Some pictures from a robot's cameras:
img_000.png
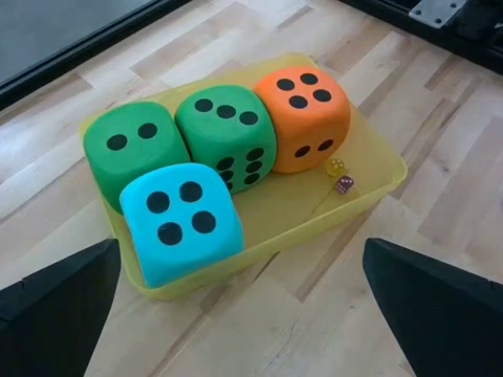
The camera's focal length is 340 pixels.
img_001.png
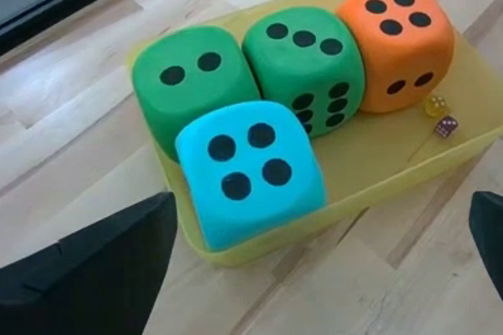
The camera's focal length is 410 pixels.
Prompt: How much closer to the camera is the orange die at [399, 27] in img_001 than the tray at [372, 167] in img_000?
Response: 5.4 cm

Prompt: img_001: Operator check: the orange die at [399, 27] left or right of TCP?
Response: right

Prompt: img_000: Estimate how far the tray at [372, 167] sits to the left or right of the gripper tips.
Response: 16.0 cm to the right

